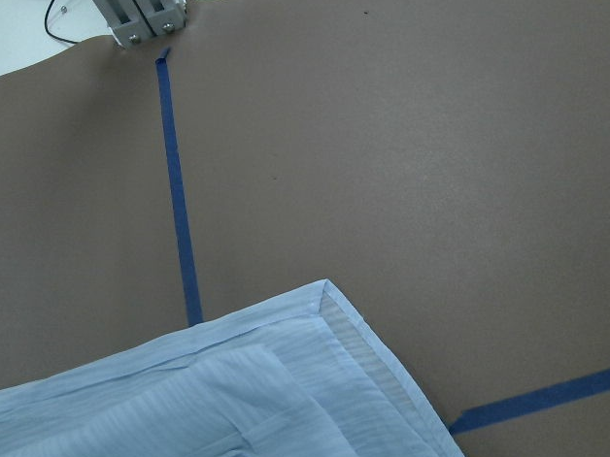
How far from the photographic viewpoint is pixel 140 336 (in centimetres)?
29.6

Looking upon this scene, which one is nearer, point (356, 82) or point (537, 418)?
point (537, 418)

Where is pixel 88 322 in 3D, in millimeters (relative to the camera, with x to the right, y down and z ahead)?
(-147, 64, 307)

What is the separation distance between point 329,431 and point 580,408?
13.1cm

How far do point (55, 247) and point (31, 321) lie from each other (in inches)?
2.22

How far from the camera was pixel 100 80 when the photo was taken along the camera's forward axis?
413mm

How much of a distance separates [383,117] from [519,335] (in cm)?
17.7

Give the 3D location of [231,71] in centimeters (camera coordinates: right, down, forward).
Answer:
(-6.3, -13.6, 38.7)

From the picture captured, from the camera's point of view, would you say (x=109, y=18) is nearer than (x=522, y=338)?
No

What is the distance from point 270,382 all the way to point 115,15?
0.336 meters

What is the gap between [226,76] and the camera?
0.385 m

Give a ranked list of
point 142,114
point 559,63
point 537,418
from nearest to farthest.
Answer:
1. point 537,418
2. point 559,63
3. point 142,114

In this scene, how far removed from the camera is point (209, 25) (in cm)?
41.7

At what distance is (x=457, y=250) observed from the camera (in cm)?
28.1

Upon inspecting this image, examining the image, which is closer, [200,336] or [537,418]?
[537,418]

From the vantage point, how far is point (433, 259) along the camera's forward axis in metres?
0.281

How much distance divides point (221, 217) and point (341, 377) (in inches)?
5.53

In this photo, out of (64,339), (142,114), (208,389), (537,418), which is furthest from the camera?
(142,114)

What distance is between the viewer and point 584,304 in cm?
25.3

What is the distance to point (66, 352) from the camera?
30.1cm

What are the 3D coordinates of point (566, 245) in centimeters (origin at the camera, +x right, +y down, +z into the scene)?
(15.8, 1.1, 26.9)

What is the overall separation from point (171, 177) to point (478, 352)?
24.9 cm

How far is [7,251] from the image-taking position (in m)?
0.347
